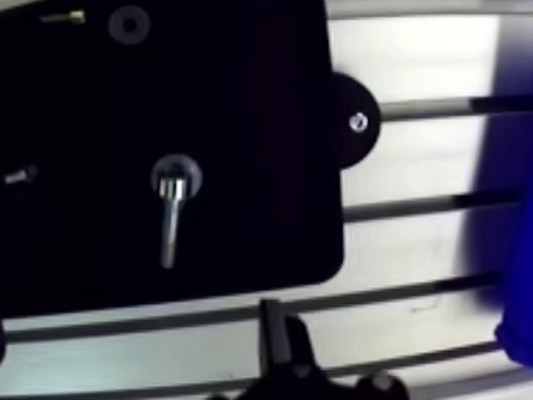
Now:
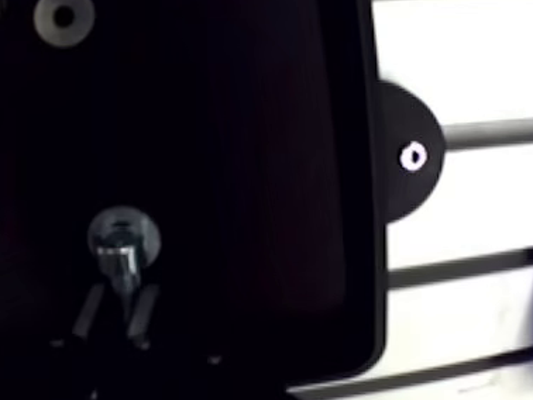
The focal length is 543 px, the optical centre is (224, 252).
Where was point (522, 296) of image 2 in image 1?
[452, 235]
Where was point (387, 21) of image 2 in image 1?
[340, 34]
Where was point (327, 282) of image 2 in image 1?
[302, 212]
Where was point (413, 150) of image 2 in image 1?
[359, 118]
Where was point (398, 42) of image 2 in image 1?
[349, 48]
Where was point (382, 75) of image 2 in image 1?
[335, 68]
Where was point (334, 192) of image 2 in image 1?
[306, 147]
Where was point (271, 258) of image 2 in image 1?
[263, 193]
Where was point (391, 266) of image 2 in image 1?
[344, 204]
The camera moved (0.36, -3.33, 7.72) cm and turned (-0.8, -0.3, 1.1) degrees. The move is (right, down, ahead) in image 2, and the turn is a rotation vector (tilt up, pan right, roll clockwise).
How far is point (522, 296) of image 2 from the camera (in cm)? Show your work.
Match in image 1: (452, 235)
Lens distortion: too large to triangulate
Depth: about 18.9 cm
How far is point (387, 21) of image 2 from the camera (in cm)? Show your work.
Match in image 1: (340, 34)
Lens distortion: too large to triangulate
Depth: about 14.2 cm
